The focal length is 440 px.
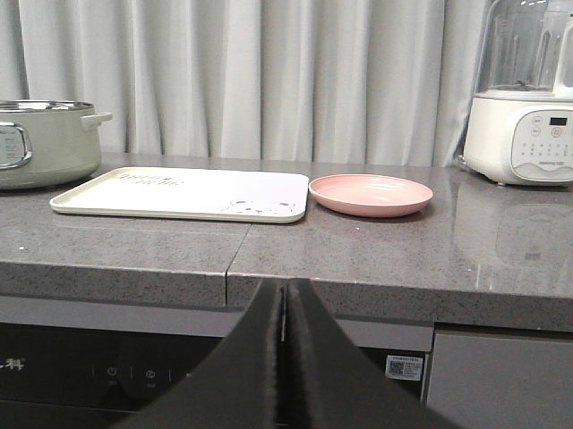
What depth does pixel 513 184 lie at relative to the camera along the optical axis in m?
0.89

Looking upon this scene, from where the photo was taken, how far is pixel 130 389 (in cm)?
54.8

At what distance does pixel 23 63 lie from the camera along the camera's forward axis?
112.0cm

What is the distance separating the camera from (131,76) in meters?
1.09

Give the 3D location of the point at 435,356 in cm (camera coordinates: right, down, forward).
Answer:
(16.7, 17.1, 49.6)

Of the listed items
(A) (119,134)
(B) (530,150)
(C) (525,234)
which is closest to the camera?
(C) (525,234)

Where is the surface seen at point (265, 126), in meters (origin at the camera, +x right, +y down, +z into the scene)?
(-0.048, -0.186, 1.089)

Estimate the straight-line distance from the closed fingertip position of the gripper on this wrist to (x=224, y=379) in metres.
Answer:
0.05

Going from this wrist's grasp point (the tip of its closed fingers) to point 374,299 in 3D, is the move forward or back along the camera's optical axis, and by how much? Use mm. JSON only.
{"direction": "forward", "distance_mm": 352}

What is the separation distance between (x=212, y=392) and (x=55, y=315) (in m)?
0.53

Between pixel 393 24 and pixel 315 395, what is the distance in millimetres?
1060

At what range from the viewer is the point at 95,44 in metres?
1.06

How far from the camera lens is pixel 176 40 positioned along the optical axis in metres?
1.05

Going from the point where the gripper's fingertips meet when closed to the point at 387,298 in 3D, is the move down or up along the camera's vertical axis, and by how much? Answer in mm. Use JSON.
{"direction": "down", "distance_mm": 73}

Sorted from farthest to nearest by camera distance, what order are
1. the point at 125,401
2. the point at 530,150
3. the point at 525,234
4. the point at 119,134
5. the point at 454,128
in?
the point at 119,134 → the point at 454,128 → the point at 530,150 → the point at 525,234 → the point at 125,401

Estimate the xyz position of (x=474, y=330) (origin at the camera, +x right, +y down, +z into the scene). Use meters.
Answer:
(0.207, 0.140, 0.488)

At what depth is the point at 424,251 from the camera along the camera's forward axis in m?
0.55

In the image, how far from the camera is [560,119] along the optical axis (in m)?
0.80

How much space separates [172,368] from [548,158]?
741mm

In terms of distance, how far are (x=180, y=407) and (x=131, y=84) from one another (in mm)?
1146

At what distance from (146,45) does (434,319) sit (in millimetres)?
899

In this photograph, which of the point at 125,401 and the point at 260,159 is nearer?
the point at 125,401

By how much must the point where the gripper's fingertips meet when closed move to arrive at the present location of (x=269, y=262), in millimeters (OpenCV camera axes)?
(-18, 39, 389)

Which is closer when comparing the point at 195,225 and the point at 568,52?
the point at 195,225

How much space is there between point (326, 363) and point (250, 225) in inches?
21.57

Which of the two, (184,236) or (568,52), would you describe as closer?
(184,236)

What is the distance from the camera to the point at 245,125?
42.39 inches
